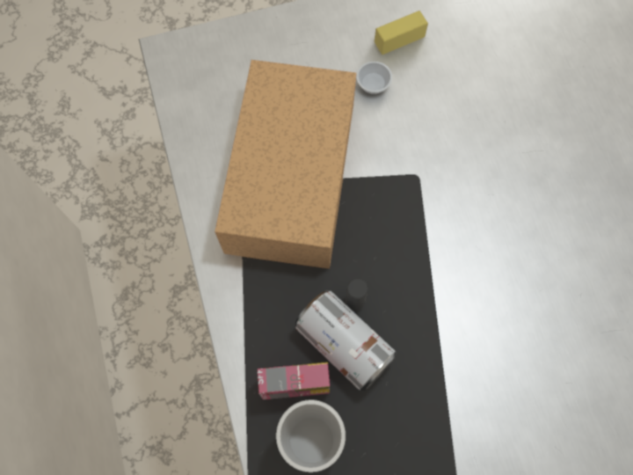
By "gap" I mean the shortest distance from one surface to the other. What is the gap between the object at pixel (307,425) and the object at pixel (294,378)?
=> 19 mm
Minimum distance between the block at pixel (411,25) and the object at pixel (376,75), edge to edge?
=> 25 mm
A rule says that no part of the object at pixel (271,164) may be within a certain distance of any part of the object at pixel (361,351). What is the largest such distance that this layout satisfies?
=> 42 mm
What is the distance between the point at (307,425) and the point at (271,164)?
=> 338 mm
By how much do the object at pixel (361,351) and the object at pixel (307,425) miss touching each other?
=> 49 mm
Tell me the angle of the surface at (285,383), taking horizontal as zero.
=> 0°
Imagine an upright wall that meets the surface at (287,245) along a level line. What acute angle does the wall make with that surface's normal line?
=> 89°
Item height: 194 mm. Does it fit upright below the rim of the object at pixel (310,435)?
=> no
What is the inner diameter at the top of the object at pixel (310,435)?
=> 69 mm
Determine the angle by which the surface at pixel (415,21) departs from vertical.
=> 89°
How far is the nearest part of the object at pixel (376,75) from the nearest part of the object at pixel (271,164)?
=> 24 mm
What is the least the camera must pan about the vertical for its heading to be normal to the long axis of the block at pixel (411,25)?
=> 26°
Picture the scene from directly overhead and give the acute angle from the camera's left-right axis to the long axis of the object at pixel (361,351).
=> 44°
